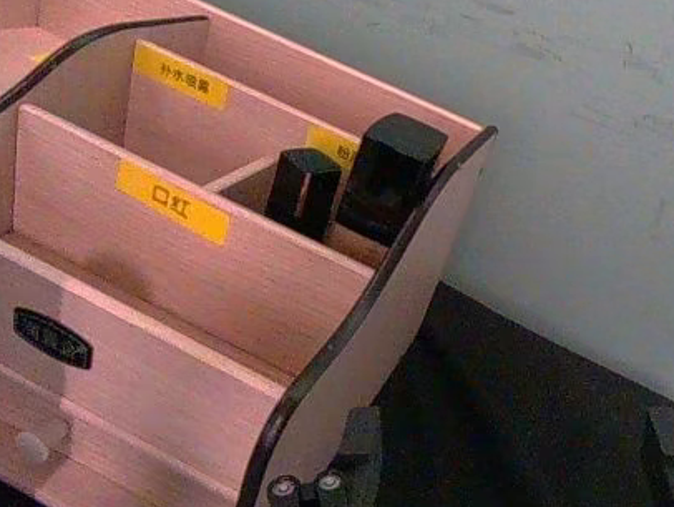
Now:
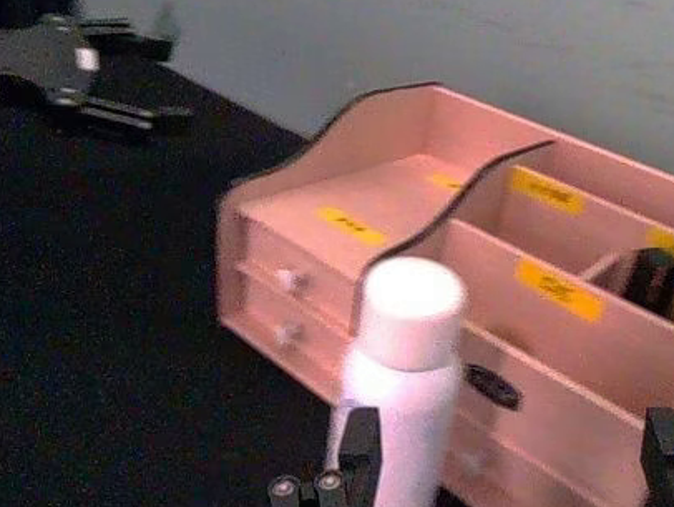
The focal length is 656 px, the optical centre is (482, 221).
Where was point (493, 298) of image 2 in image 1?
[89, 214]
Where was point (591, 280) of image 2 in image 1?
[221, 189]
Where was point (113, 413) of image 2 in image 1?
out of view
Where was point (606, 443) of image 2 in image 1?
[206, 401]
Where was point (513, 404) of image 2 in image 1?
[82, 360]
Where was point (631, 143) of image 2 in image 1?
[320, 34]
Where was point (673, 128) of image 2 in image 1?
[366, 18]
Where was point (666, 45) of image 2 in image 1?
out of view
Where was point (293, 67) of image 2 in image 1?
out of view
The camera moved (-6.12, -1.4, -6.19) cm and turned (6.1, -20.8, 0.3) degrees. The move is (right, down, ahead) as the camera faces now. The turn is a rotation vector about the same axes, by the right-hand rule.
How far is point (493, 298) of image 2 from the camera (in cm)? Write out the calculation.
Match in image 1: (89, 214)
Lens distortion: small
Without the rotation = (89, 214) rotated by (-6.1, 20.8, -0.3) degrees = (364, 282)
Disparity in x = 364 - 493 = -129 px
Pixels from centre = 364 - 482 = -118 px
Depth = (focal length * move right - pixels from centre * move ahead) / disparity = (656 * (-6.12) - (-118) * (-6.19)) / (-129) = (-4014.72 - 730.42) / (-129) = -4745.14 / (-129) = 36.8 cm
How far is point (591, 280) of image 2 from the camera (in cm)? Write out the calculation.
Match in image 1: (221, 189)
Lens distortion: small
Without the rotation = (221, 189) rotated by (-6.1, 20.8, -0.3) degrees = (472, 260)
Disparity in x = 472 - 591 = -119 px
Pixels from centre = 472 - 482 = -10 px
Depth = (focal length * move right - pixels from centre * move ahead) / disparity = (656 * (-6.12) - (-10) * (-6.19)) / (-119) = (-4014.72 - 61.9) / (-119) = -4076.62 / (-119) = 34.3 cm
